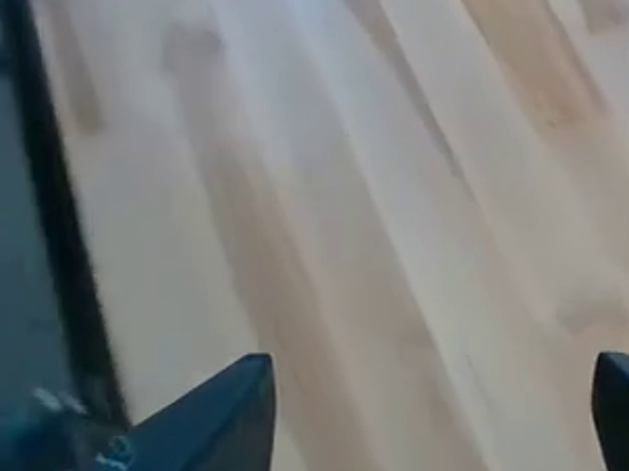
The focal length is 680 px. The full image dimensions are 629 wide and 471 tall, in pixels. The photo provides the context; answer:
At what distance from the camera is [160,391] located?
1.023ft

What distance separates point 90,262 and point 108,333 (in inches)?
1.52

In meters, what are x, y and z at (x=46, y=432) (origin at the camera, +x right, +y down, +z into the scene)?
(-0.100, 0.074, 0.261)

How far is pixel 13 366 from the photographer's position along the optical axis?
1.071ft

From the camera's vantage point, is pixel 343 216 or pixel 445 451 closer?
pixel 445 451

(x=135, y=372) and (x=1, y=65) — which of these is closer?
(x=135, y=372)

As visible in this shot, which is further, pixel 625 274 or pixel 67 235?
pixel 67 235

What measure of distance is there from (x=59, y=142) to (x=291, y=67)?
129 millimetres

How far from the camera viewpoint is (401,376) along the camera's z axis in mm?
299

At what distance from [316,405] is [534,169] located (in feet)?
0.52

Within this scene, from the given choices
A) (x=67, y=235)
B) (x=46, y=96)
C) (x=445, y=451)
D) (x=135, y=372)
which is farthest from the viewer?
(x=46, y=96)

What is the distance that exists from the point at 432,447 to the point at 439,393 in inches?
0.94

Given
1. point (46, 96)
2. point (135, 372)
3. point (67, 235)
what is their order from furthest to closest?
point (46, 96)
point (67, 235)
point (135, 372)

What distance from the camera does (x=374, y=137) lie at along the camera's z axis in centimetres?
35.1

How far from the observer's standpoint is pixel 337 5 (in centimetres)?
38.8

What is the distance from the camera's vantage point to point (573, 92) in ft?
1.13

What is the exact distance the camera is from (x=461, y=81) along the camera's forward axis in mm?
357

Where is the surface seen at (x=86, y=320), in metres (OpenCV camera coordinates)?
(-0.107, 0.041, 0.331)

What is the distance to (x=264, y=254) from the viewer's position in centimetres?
33.2

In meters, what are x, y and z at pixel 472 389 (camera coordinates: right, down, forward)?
(0.070, 0.068, 0.292)

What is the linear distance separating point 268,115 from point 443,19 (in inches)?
4.36

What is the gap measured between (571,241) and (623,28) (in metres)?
0.13

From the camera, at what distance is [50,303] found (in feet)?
1.10
